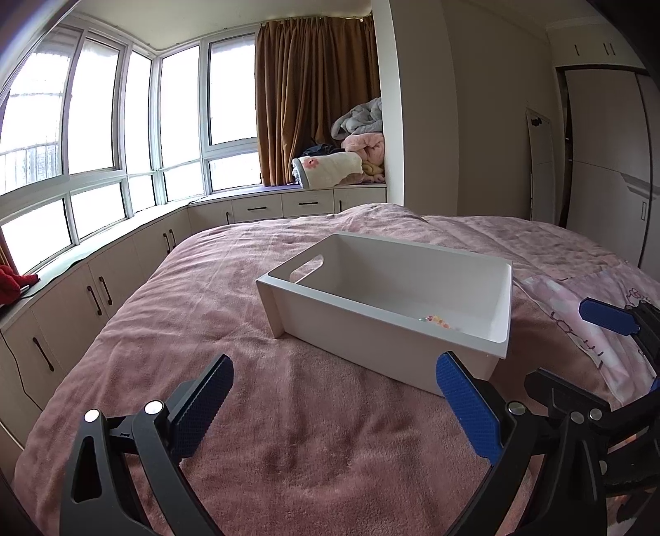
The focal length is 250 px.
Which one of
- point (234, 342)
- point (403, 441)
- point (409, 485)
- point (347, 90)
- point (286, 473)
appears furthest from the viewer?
point (347, 90)

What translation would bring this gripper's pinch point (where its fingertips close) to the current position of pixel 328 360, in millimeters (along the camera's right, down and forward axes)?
(-5, 60, 179)

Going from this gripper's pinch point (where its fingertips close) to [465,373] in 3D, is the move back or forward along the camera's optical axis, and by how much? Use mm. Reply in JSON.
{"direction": "back", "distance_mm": 43}

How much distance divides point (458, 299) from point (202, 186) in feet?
7.916

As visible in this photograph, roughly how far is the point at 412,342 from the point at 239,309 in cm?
29.8

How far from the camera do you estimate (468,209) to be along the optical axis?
1.542 metres

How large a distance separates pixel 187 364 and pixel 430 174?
1.504 metres

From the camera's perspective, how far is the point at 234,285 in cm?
47.4

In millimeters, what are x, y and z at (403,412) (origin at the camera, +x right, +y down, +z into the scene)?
(74, 134, 235)

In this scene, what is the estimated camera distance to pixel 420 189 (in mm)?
1367

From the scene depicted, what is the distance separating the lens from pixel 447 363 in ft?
0.331

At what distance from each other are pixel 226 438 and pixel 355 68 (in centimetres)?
252.1

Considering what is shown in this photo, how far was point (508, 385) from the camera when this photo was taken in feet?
0.728

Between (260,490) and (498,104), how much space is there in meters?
2.226

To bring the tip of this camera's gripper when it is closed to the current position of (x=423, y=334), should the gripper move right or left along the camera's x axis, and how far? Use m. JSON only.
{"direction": "right", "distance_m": 0.075}

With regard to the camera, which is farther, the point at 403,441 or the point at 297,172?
the point at 297,172

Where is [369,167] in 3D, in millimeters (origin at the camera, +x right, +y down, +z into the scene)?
(264, -833, 1660)

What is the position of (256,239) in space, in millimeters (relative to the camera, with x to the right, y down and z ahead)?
(-215, -128, 689)

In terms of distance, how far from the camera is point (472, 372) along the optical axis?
0.194m

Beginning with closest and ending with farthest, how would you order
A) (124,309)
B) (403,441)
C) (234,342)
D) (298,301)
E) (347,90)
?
1. (403,441)
2. (298,301)
3. (234,342)
4. (124,309)
5. (347,90)

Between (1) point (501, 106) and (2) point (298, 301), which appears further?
(1) point (501, 106)

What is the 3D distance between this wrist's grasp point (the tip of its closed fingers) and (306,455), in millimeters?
144

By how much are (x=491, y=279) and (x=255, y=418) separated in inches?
13.21

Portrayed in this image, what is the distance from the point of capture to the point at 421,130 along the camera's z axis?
1.197 m

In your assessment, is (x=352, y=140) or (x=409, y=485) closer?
(x=409, y=485)

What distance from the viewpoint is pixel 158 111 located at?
1.596m

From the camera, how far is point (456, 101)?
3.632 ft
